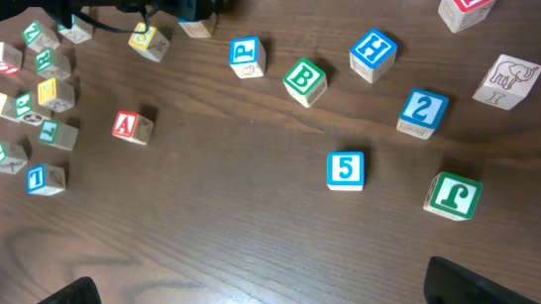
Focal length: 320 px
[request] Toward which side of the image, left or right, must the cube seen at (512, 75) move to be horizontally centred?
[1] right [2] left
[reply] 2
[request] Would going 0.08 metres forward leave the gripper's fingertips short of the cube seen at (512, 75)?
[1] Yes [2] No
[reply] 1
[request] To reach the blue-lettered block seen at (345, 166) in this image, which way should the cube seen at (512, 75) go vertically?
[1] down [2] up
[reply] 1
[request] Which horizontal side of the blue-lettered block seen at (345, 166) does the robot's hand occupy in the photo?
[1] right [2] left
[reply] 2
